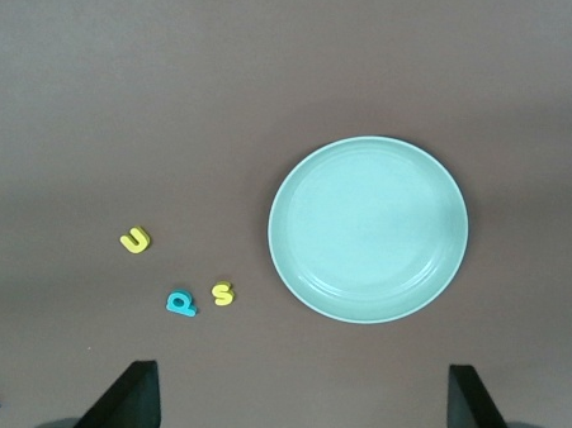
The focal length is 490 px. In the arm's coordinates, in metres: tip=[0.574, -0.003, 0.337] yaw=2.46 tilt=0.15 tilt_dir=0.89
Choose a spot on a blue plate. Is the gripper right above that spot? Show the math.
Blue plate: at (367, 232)
Spot straight below the gripper: (325, 169)
Error right in the picture: about 0.041 m
Error up in the picture: about -0.068 m
Picture right, in the arm's axes = (cos(yaw), sin(yaw)) = (cos(2.46), sin(2.46)) = (-0.777, 0.630)
Picture up, in the arm's axes = (-sin(yaw), cos(yaw)) = (-0.630, -0.777)
Move = error right * picture right + error up * picture up = 0.041 * (-0.777, 0.630) + (-0.068) * (-0.630, -0.777) = (0.011, 0.079) m
Target = tip + move = (0.574, -0.003) + (0.011, 0.079) = (0.585, 0.076) m
Length of the move = sqrt(0.011^2 + 0.079^2) = 0.080 m
Lined up (within 0.02 m)? 0.080 >= 0.02, so no
